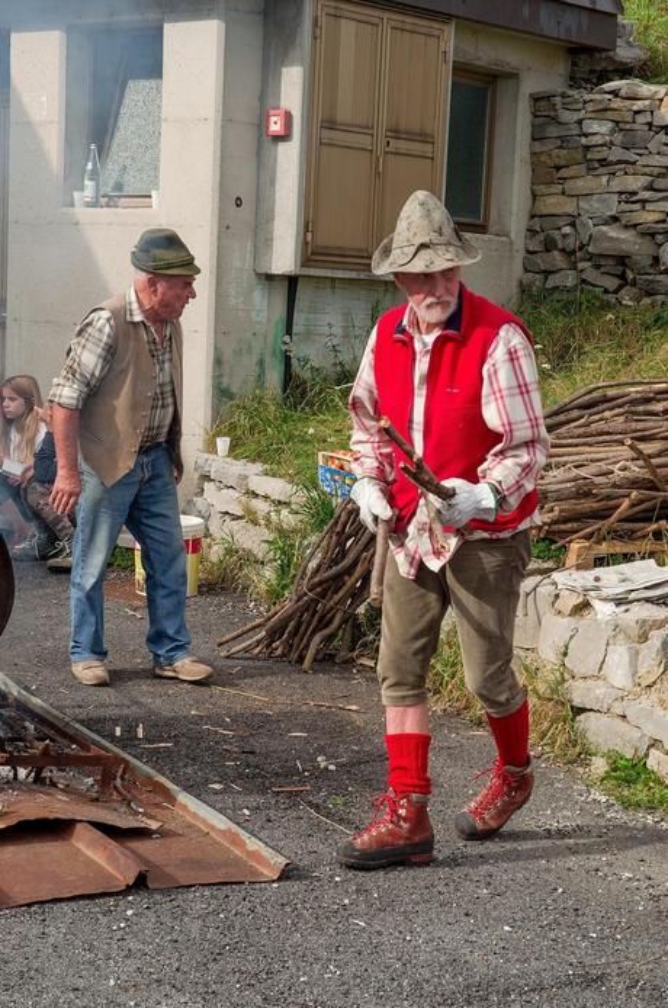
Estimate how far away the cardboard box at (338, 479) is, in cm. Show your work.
Opposite edges: (337, 450), (337, 501)
True size: about 29.2 cm
Apparent size = 501 - 450 = 51 px
Focal length: about 1480 px
Distance from the camera = focal length * true size / apparent size = 1480 * 29.2 / 51 = 847.4 cm
